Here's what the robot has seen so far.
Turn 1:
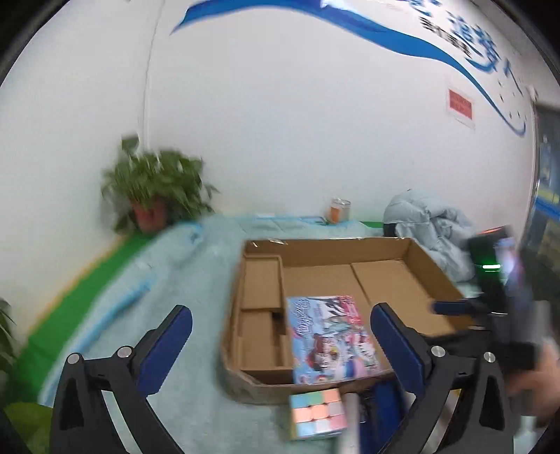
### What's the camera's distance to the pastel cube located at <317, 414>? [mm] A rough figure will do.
216 mm or so.

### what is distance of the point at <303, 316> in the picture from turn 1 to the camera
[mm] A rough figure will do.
Estimated at 393 mm.

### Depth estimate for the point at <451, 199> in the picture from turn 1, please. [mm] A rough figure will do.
Roughly 1012 mm from the viewpoint.

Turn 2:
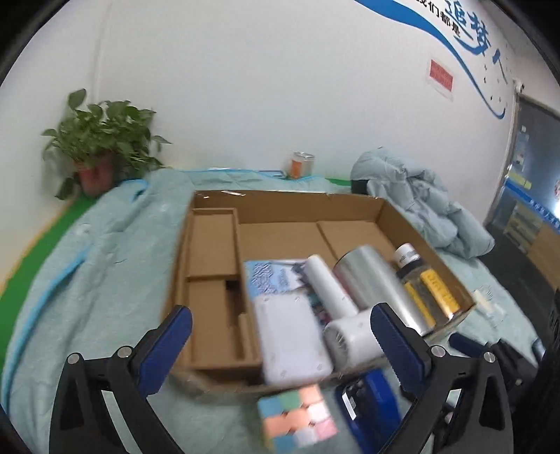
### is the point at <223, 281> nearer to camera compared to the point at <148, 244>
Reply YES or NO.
YES.

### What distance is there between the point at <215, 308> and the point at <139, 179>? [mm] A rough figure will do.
Looks like 597 mm.

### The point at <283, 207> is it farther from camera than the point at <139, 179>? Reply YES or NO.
NO.

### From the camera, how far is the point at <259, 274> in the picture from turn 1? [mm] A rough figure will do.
483 mm.

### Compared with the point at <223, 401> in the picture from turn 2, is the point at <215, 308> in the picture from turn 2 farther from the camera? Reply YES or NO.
YES.

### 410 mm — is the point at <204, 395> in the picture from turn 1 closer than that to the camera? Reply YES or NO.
YES.

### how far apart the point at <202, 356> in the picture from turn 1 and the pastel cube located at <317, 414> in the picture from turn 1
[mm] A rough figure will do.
235 mm

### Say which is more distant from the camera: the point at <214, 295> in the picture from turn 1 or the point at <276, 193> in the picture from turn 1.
I think the point at <276, 193> in the picture from turn 1.

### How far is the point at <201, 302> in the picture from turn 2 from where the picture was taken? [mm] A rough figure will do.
Close to 260 mm.

